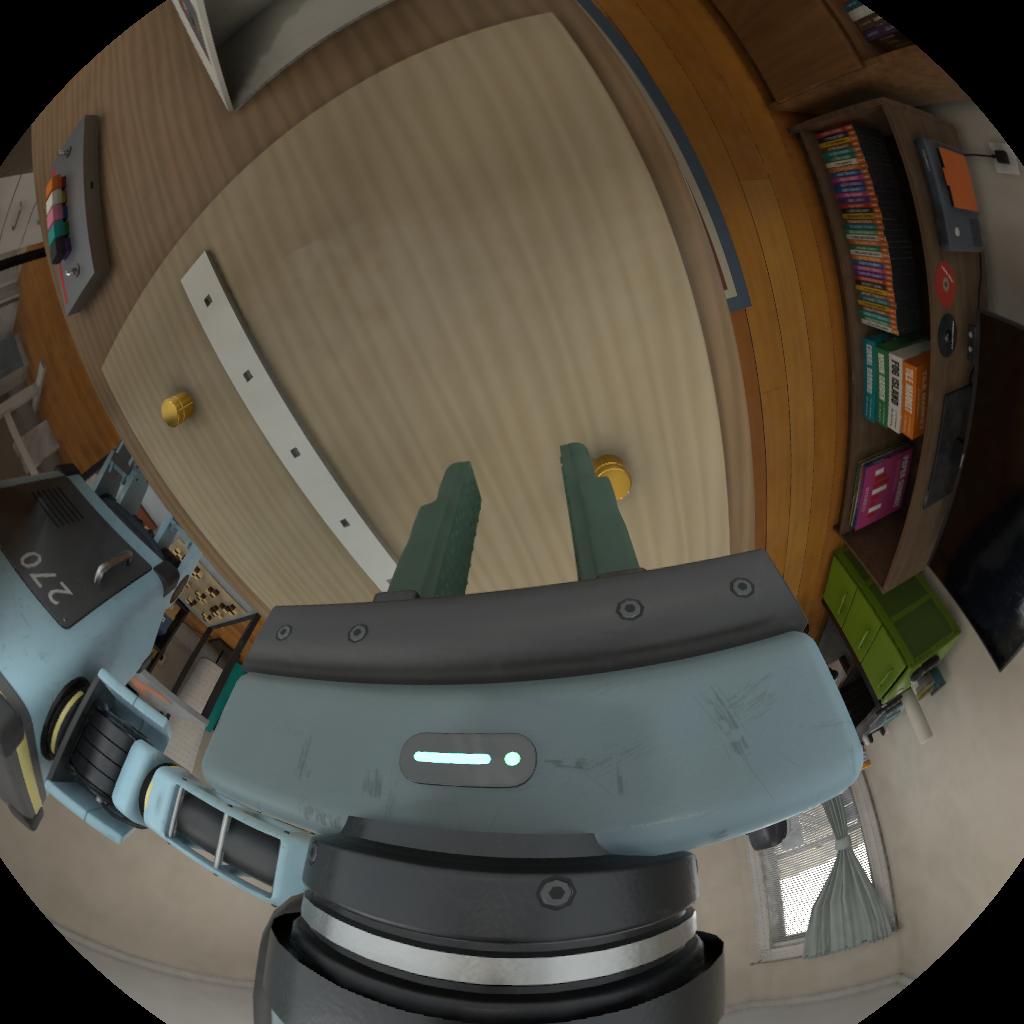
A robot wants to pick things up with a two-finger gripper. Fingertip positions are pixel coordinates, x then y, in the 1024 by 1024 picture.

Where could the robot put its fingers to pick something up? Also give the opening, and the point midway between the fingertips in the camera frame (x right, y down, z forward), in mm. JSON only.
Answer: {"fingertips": [[172, 380], [192, 431]], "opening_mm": 43, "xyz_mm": [-239, -77, 187]}

